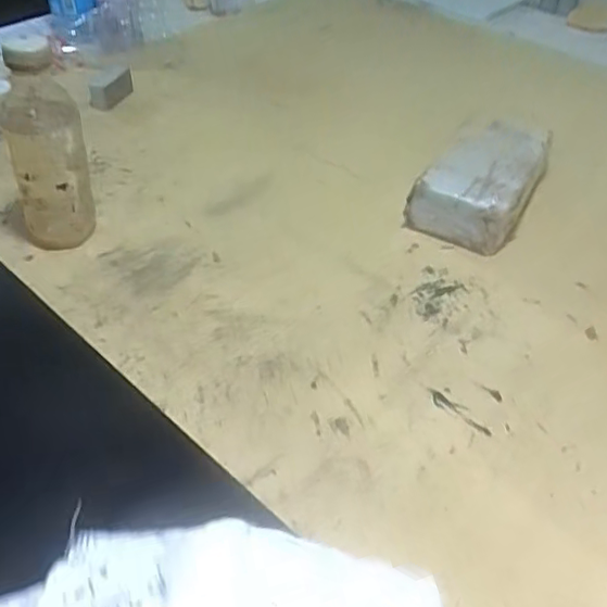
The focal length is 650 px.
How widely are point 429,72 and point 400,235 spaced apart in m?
0.562

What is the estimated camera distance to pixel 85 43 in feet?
3.578

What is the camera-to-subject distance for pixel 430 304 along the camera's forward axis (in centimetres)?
64.3

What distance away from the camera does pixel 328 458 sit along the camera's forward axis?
510 mm

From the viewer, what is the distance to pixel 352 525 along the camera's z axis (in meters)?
0.478

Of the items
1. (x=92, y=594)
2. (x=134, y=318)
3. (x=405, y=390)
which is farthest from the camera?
(x=134, y=318)

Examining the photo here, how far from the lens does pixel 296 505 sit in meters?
0.489

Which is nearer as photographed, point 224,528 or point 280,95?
point 224,528

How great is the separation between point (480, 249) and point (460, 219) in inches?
1.63

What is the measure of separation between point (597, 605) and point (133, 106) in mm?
813

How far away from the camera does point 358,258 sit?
68.3cm

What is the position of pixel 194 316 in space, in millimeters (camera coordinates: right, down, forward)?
(-105, 13, 625)

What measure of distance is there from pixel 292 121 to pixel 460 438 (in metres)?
0.652

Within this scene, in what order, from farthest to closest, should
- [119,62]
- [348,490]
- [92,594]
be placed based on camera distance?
[119,62] > [348,490] > [92,594]

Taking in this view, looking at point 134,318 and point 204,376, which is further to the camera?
point 134,318

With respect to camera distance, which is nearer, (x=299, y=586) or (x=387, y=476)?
(x=299, y=586)

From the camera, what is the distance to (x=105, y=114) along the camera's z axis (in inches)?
36.53

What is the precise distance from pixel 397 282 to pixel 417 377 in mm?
126

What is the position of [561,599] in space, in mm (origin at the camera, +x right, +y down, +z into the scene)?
(175, 200, 438)

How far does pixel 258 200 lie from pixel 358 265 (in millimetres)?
148

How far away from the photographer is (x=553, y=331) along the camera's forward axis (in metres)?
0.621

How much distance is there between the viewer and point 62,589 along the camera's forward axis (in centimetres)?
33.3

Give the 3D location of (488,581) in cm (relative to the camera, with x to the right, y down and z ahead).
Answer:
(12.7, 19.1, 44.6)
